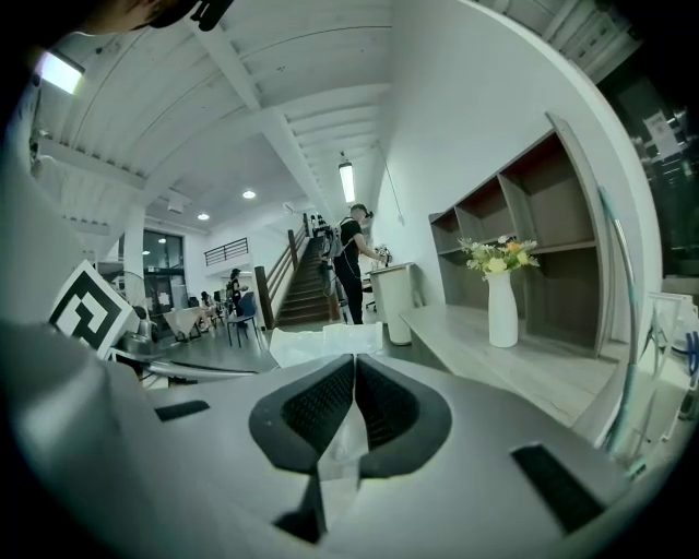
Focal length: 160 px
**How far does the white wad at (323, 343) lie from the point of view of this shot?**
0.11 meters

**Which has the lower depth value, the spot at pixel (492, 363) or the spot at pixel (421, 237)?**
The spot at pixel (492, 363)

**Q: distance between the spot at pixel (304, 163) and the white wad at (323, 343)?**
2.66 meters

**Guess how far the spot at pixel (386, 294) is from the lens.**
1.51 meters

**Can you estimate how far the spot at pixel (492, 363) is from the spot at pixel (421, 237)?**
1.35 meters

